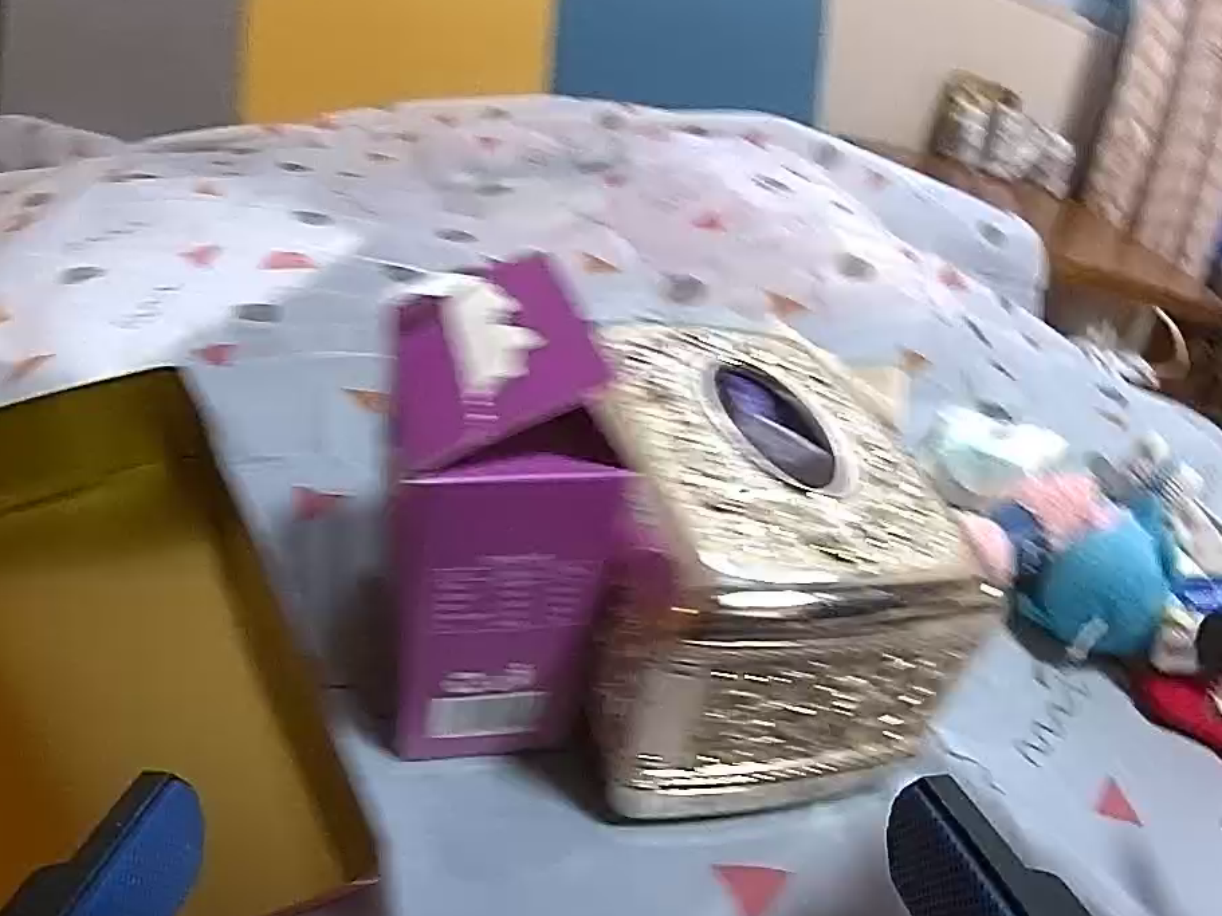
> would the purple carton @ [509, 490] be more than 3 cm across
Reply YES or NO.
YES
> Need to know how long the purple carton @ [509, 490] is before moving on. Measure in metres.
0.162 m end to end.
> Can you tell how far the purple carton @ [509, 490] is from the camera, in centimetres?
About 20.7 cm from the camera.
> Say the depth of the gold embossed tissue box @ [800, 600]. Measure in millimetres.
213 mm from the camera.
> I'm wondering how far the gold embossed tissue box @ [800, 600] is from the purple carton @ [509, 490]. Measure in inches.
Somewhere around 3.3 in.
